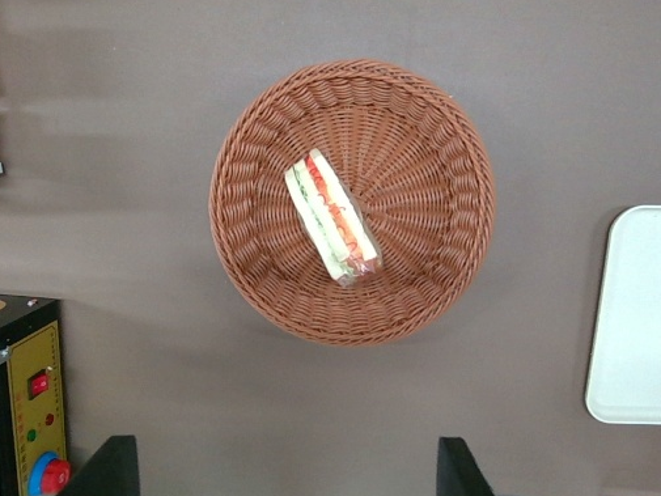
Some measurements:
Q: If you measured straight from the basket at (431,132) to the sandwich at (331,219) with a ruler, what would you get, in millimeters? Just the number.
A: 149
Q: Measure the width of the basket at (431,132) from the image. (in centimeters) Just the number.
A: 29.0
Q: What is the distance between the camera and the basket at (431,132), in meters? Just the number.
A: 0.528
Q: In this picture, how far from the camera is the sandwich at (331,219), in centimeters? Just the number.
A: 48.1
